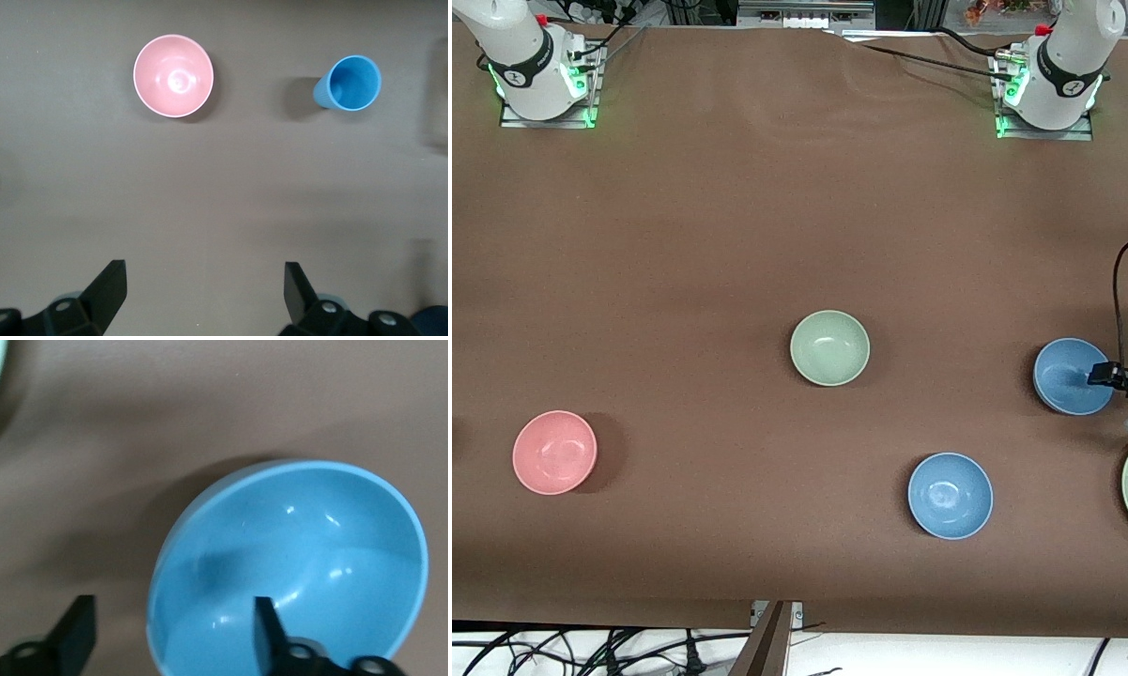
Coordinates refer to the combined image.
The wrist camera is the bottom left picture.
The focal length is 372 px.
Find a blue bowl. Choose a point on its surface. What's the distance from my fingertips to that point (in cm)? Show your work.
Where the fingertips would meet: at (175, 612), depth ~ 16.4 cm
Blue bowl: at (309, 556), depth ~ 21.8 cm
Forward = object depth - fingertip depth = 21.8 - 16.4 = 5.4 cm
Right of the fingertips ~ 7.6 cm
Down from the fingertips ~ -1.3 cm
Distance = sqrt(forward**2 + right**2 + down**2) = sqrt(5.4**2 + 7.6**2 + (-1.3)**2) = 9.4 cm
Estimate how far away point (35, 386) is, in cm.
18.0
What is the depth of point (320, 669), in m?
0.106
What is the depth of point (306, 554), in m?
0.218
